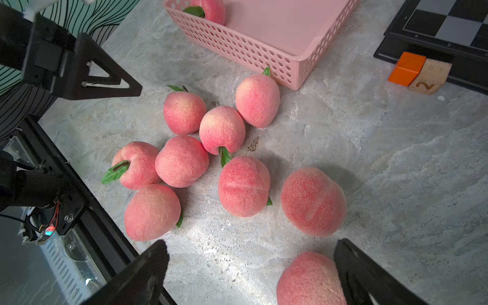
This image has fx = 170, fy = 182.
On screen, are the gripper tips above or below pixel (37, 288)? above
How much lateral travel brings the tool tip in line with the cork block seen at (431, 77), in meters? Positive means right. 0.251
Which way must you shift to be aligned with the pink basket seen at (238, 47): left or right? left
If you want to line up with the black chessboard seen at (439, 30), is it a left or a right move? right
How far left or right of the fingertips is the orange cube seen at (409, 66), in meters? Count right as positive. 0.232
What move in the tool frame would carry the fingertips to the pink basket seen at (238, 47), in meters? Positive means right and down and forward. -0.020, -0.107, 0.293
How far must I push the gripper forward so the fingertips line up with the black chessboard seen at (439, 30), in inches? 8.9
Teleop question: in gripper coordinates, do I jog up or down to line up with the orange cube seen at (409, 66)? up
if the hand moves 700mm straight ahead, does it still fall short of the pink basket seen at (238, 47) no
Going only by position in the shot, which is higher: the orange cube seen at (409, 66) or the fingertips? the orange cube seen at (409, 66)
